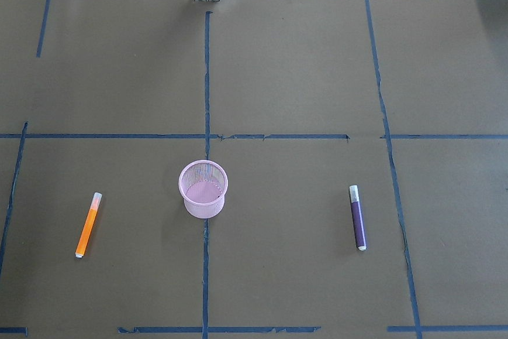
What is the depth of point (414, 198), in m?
0.851
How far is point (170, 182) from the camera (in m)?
0.855
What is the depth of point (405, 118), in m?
0.919
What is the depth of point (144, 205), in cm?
84.5
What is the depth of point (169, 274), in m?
0.791
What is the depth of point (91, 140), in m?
0.893
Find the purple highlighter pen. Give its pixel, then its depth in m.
(358, 223), 0.825 m
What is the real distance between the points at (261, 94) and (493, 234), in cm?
56.1
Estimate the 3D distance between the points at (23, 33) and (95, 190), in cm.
45.6
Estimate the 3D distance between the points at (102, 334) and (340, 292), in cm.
45.5
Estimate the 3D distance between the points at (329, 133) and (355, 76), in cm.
16.7
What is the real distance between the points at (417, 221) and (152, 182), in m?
0.548
